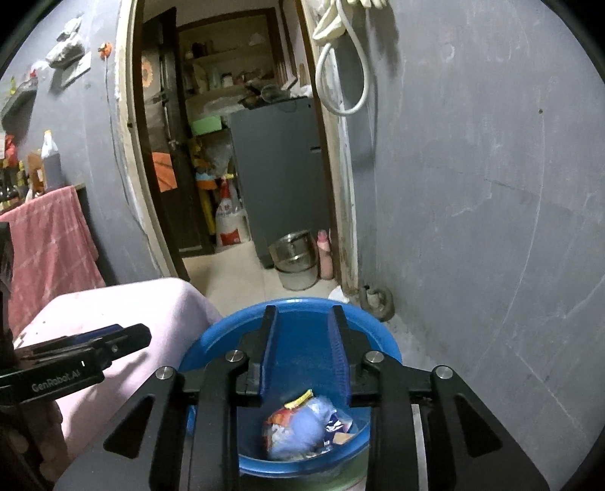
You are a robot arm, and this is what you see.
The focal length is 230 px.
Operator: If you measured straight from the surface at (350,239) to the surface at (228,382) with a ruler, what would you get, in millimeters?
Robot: 860 millimeters.
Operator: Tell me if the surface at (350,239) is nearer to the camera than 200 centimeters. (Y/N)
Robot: Y.
